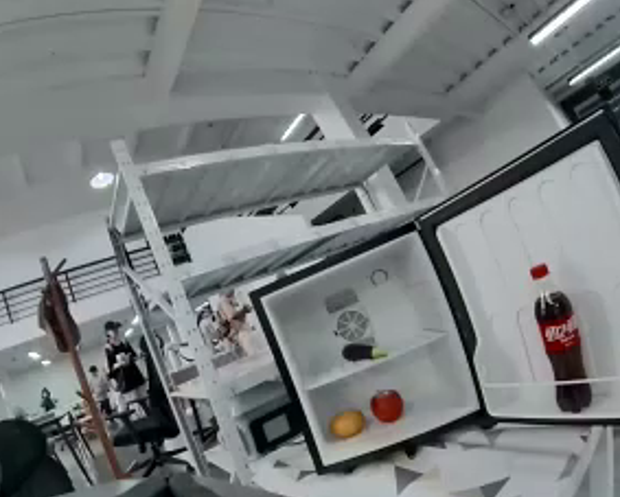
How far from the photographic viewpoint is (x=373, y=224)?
176.3 cm

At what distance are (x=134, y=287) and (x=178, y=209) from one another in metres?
0.457

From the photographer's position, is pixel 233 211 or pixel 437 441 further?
pixel 233 211

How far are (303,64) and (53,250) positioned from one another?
230.59 inches

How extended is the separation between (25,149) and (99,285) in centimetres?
504.0

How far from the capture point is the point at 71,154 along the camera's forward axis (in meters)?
4.242

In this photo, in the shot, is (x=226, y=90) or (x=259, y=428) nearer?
(x=259, y=428)

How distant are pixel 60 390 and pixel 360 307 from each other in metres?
6.138

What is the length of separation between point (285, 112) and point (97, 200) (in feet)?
15.267

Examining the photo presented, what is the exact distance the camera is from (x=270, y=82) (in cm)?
259.2

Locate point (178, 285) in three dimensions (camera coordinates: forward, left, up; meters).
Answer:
(1.006, 0.412, -0.114)

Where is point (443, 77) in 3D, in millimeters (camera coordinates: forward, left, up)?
(3926, -1612, 1932)

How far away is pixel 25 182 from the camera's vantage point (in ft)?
13.582

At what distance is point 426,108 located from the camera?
423.8 centimetres

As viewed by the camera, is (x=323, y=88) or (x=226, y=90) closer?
(x=226, y=90)

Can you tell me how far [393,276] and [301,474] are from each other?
57.5 cm

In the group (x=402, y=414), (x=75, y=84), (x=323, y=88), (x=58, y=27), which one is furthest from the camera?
(x=323, y=88)

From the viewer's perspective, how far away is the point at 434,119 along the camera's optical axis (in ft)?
14.816

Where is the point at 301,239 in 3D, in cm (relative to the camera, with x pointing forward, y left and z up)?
(139.6, 3.3, 3.6)

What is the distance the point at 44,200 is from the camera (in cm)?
471.8

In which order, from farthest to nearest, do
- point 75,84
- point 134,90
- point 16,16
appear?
1. point 134,90
2. point 75,84
3. point 16,16

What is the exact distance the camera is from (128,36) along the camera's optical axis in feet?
5.165

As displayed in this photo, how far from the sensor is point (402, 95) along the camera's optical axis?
386.1 centimetres
